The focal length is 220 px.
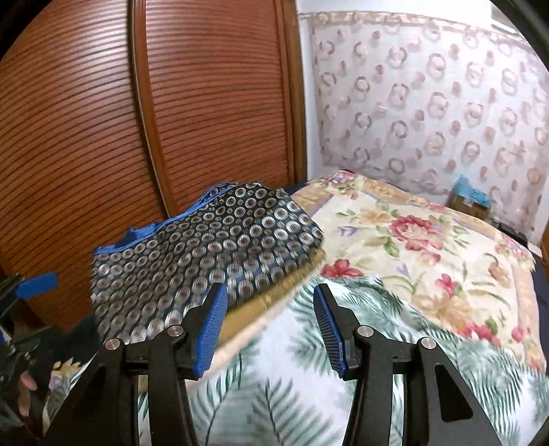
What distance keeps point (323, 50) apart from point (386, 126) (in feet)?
2.894

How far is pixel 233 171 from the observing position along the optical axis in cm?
94.5

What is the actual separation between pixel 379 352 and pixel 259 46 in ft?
3.644

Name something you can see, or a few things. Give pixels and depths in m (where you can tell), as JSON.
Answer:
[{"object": "wooden slatted wardrobe", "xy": [200, 96], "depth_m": 0.702}, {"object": "floral blanket", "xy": [433, 254]}]

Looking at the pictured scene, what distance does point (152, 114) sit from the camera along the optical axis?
0.596 metres

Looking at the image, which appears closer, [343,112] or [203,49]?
[203,49]

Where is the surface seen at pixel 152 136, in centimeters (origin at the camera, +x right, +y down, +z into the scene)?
(-39.9, -29.0, 62.7)

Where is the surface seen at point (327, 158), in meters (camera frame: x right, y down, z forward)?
(0.507, -0.612, 2.040)

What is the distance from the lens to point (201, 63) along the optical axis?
2.107 feet

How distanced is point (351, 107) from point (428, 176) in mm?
863

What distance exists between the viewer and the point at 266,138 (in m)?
1.031

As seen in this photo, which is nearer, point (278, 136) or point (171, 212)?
point (171, 212)

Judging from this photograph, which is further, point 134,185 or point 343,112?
point 343,112

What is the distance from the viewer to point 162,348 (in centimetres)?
6.1

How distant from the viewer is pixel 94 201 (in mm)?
553

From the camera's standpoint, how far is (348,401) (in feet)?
0.540

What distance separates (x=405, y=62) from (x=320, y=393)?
1.989 metres

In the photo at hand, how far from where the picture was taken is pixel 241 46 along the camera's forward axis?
72.3 cm
